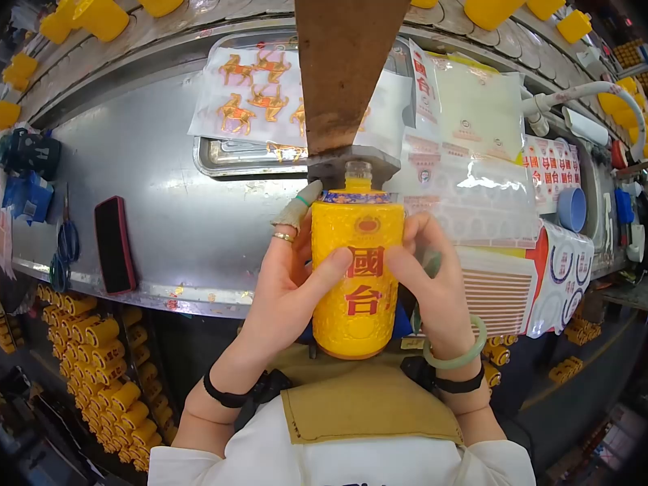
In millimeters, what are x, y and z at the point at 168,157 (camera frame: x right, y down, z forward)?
(-249, -136, 325)

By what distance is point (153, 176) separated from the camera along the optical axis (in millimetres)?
326

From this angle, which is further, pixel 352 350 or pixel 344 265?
pixel 352 350

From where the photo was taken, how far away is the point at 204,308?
339 millimetres

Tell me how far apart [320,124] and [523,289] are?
45.2 centimetres

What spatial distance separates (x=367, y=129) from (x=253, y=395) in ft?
1.26

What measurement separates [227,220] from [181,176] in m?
0.11

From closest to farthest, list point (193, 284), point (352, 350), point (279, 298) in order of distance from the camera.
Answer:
point (279, 298) → point (352, 350) → point (193, 284)

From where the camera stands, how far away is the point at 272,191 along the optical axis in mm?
335

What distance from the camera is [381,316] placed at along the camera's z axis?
220 mm

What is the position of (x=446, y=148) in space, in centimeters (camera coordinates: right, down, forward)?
(18.4, -14.0, 32.1)

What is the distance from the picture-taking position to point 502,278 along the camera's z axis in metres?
0.34

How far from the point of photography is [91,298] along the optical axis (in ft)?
2.34

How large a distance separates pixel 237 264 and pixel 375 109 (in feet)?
0.99

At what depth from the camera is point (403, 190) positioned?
0.33m

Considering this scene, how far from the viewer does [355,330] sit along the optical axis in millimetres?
218

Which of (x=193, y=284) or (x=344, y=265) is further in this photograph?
(x=193, y=284)

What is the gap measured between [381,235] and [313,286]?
68 mm

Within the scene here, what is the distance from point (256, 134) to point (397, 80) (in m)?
0.24

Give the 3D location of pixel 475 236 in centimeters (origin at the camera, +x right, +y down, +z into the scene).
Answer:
(23.5, -0.8, 33.6)

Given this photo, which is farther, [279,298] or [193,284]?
[193,284]

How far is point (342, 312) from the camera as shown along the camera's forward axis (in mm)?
217

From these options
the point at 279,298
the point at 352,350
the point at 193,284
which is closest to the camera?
the point at 279,298
